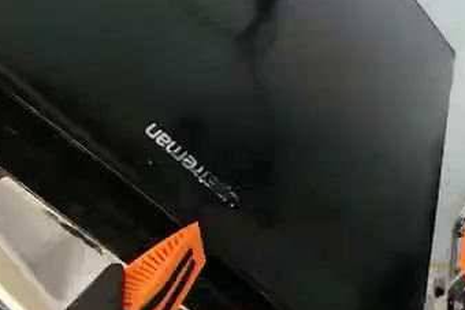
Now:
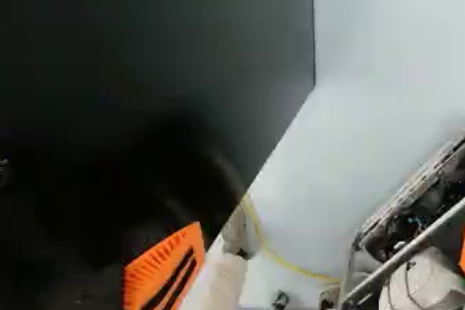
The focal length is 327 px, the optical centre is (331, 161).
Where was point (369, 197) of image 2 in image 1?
[463, 182]
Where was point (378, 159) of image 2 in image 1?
[463, 143]
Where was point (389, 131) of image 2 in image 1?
out of view
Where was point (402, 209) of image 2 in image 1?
out of view
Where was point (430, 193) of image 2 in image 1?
out of view
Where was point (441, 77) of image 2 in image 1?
out of view
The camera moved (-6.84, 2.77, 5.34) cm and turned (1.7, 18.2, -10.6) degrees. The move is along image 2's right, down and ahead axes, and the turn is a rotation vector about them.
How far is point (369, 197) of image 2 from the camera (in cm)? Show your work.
Same point in image 1: (463, 182)
Lens distortion: small
Without the rotation = (463, 182) rotated by (-1.7, -18.2, 10.6) degrees = (347, 203)
Parallax in x = 347 − 369 = -22 px
Pixels from centre = 347 − 331 = 16 px
Depth = (focal length × move right − pixels from centre × move ahead) ÷ parallax = (327 × (-6.84) − 16 × 5.34) ÷ (-22) = (-2236.68 − 85.44) ÷ (-22) = -2322.12 ÷ (-22) = 105.6 cm
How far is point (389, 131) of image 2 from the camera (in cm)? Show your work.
Same point in image 1: out of view, so can't triangulate
Estimated depth ≈ 91.6 cm
